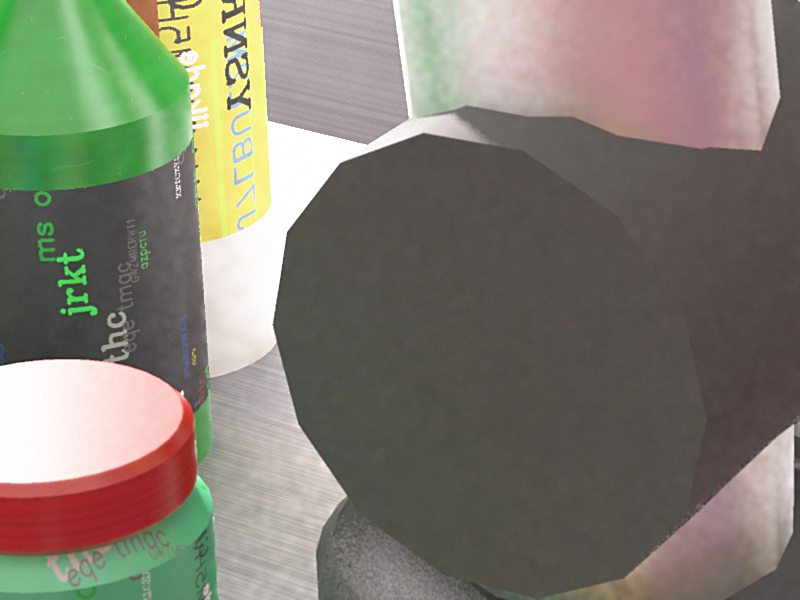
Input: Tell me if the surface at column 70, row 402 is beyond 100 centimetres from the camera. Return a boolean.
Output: False
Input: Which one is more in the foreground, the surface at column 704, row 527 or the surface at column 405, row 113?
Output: surface at column 704, row 527
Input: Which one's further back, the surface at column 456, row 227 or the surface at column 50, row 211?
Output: surface at column 50, row 211
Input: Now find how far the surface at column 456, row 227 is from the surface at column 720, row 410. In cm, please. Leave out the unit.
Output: 6
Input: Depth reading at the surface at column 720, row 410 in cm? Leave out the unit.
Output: 69
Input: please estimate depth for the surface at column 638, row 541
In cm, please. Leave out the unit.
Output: 71
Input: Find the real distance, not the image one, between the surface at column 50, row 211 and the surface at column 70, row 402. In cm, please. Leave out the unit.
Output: 20
